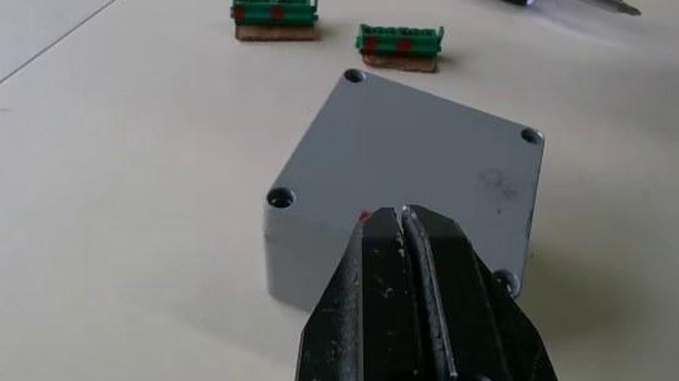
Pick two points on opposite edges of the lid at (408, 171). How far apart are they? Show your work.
Real size ≈ 7.4 cm
Edge pixels: (302, 139), (532, 210)
Size in the image = √((532 − 302)² + (210 − 139)²) = 241 px
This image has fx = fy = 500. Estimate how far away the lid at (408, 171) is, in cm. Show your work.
Distance = focal length × real size ÷ size in the image = 500 × 7.4 ÷ 241 = 15.4 cm
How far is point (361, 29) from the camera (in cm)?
27.0
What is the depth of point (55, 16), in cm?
26.9
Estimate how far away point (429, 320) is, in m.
0.065
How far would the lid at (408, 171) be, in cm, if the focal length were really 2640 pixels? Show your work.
Distance = focal length × real size ÷ size in the image = 2640 × 7.4 ÷ 241 = 81.1 cm
